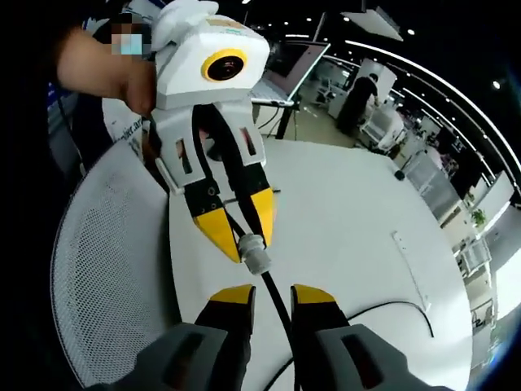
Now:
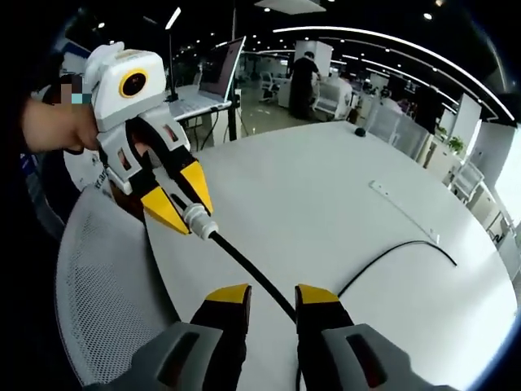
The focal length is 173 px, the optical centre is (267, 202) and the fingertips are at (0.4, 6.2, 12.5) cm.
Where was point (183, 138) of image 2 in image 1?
[261, 154]
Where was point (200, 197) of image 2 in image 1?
[263, 230]
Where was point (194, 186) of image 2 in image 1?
[261, 216]
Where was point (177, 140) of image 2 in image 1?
[254, 154]
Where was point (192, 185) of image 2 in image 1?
[259, 215]
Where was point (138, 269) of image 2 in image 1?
[149, 242]
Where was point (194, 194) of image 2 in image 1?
[257, 225]
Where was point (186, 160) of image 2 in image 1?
[259, 184]
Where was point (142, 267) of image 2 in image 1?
[154, 243]
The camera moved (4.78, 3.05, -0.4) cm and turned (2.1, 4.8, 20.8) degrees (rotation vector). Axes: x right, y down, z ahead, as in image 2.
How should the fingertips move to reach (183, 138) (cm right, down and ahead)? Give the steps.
In image 1: (261, 154)
Lens distortion: too large to triangulate
Estimated depth ≈ 13.9 cm
Right of the camera ≈ -7.8 cm
Down from the camera ≈ -5.9 cm
From the fingertips = (right, down, depth) − fingertips = (-7.8, -5.9, 13.9) − (0.4, 6.2, 12.5) = (-8.2, -12.1, 1.4) cm
Between the fingers? no
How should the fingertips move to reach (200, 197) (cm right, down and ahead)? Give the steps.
In image 1: (263, 230)
Lens distortion: small
Without the rotation = (263, 230) rotated by (-2.1, -4.8, -20.8) degrees = (260, 239)
Parallax in x = 260 − 200 = 60 px
Pixels from centre = 260 − 267 = -7 px
Depth = (focal length × move right − pixels from centre × move ahead) / parallax = (173 × 4.78 − (-7) × (-0.4)) / 60 = (826.94 − 2.8) / 60 = 824.14 / 60 = 13.7 cm
Right of the camera ≈ -5.6 cm
Down from the camera ≈ -0.4 cm
From the fingertips = (right, down, depth) − fingertips = (-5.6, -0.4, 13.7) − (0.4, 6.2, 12.5) = (-6.0, -6.6, 1.2) cm
Between the fingers? no
